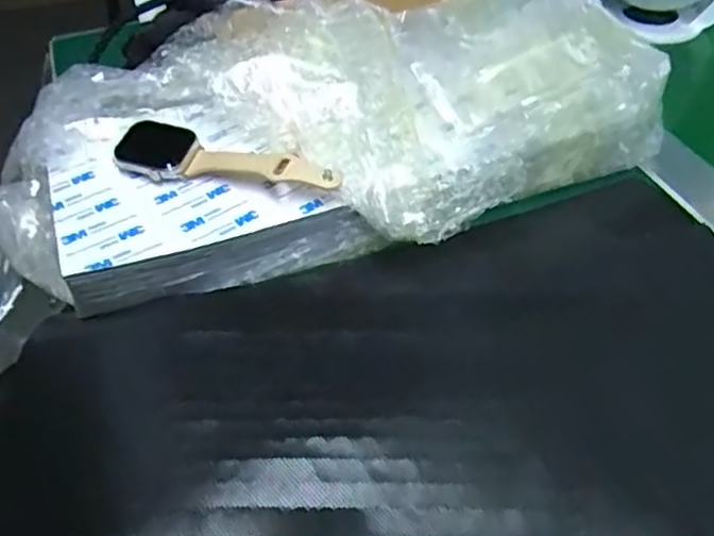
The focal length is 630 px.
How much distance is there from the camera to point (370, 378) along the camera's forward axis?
35.9 centimetres

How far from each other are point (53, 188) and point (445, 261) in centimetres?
22.1

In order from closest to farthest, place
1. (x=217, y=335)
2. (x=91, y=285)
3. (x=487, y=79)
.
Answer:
1. (x=91, y=285)
2. (x=217, y=335)
3. (x=487, y=79)

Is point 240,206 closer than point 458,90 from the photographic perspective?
Yes

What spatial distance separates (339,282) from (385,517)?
0.452ft

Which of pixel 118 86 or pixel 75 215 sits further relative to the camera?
pixel 118 86

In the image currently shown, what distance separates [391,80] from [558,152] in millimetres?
103

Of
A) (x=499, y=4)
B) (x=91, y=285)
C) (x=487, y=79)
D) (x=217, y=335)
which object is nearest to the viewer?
(x=91, y=285)

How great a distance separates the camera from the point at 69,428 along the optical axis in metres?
0.330

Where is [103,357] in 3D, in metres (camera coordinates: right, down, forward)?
(-0.133, 0.047, 0.332)

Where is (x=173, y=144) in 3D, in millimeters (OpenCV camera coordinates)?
(-102, -69, 351)

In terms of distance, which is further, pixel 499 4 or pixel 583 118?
pixel 499 4

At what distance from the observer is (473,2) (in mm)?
423

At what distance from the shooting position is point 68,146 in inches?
14.20

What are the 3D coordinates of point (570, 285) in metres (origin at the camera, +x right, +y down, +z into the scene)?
(0.119, 0.010, 0.355)

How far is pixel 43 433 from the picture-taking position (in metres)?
0.328

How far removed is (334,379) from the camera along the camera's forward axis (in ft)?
1.169

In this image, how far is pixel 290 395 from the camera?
0.352 meters

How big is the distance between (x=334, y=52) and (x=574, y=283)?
0.189 metres

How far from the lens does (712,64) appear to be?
0.880m

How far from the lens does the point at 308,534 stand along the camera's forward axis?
0.255m

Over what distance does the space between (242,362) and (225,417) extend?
3.1 cm

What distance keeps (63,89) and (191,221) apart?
124 mm
